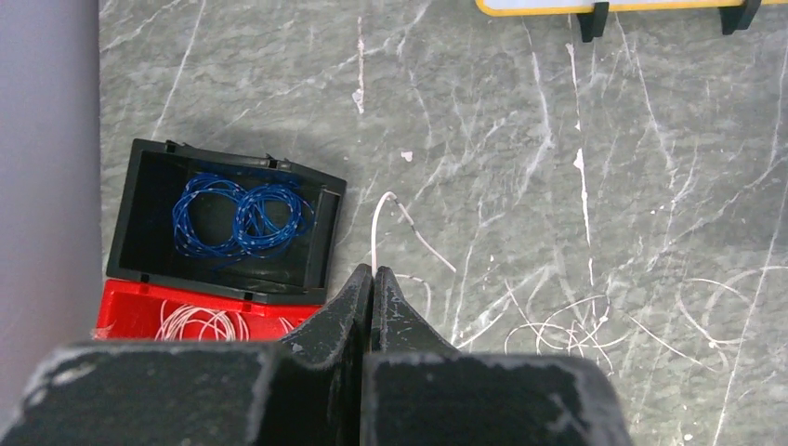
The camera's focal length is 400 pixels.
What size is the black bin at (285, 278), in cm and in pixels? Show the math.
True size ≈ 18.1 cm
Edges: (121, 204), (332, 241)
Apparent size = sqrt((332 - 121)^2 + (241 - 204)^2) = 214 px
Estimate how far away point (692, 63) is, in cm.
41.8
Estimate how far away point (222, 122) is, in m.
0.421
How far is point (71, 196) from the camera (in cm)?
40.5
